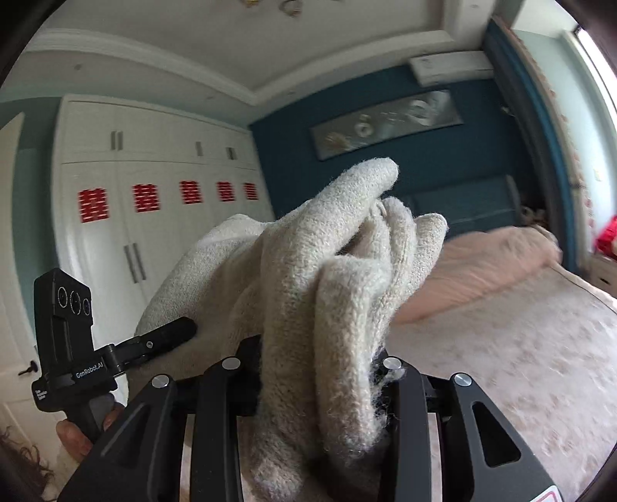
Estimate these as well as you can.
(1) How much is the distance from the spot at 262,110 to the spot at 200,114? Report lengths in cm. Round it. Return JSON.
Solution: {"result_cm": 67}
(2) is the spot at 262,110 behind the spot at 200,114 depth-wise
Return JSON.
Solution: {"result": true}
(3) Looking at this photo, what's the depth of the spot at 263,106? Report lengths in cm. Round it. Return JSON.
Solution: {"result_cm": 209}
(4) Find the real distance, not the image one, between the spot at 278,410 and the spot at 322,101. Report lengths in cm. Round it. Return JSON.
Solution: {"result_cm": 260}
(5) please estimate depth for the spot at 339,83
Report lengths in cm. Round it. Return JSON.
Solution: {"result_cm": 194}
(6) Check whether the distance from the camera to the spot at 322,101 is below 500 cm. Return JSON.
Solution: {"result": true}
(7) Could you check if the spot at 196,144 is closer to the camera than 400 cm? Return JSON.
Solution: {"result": true}
